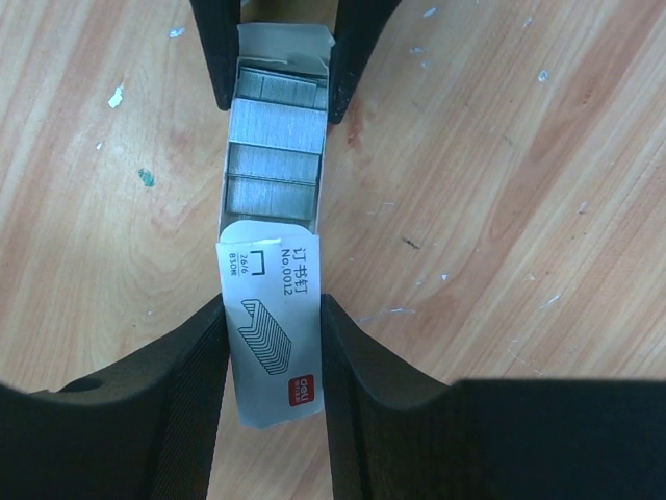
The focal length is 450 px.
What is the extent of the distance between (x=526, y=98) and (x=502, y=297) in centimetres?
6.6

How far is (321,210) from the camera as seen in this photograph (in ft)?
0.478

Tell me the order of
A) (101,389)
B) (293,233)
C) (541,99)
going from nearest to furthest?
1. (101,389)
2. (293,233)
3. (541,99)

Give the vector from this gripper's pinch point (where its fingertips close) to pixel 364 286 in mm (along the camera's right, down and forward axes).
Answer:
(30, -6, 7)

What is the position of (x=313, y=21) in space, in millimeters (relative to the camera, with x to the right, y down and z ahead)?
(-6, -67, 130)

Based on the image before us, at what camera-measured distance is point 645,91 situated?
0.148 m

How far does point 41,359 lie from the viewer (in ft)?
0.486

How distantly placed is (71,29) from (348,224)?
101 mm

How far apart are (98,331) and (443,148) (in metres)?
0.131

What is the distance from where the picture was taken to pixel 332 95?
0.391 ft

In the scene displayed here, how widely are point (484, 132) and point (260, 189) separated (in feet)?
0.242

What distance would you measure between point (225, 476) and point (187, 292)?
0.252 feet

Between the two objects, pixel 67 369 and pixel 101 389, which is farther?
pixel 67 369

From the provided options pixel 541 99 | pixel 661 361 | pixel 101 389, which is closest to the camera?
pixel 101 389

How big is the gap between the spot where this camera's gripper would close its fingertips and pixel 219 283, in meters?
0.020

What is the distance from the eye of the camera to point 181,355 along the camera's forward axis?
0.293 feet

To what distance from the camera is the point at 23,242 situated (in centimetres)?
13.7

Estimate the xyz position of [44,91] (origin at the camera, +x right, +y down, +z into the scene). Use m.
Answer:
(-0.086, -0.048, 0.126)

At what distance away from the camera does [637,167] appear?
0.506 ft

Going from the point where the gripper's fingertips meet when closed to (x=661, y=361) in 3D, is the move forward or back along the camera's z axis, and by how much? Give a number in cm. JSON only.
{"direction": "forward", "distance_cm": 2.8}

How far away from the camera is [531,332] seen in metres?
0.167

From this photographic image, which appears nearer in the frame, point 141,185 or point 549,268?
point 141,185

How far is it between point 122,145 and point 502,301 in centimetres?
13.7

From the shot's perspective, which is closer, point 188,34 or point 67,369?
point 188,34

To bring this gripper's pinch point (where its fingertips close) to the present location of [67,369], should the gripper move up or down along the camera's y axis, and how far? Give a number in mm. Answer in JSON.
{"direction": "down", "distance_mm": 24}

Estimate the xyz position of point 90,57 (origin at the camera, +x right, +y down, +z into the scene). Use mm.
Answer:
(-72, -57, 125)

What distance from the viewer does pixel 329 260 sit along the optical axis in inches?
5.93
